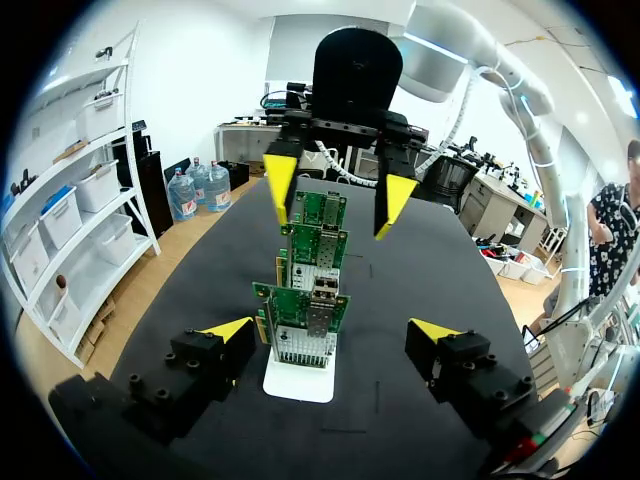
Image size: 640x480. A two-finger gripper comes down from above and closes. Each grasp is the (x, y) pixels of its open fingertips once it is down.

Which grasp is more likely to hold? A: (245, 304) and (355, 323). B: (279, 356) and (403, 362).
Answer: A

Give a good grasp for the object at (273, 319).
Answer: [[242, 302], [359, 317]]

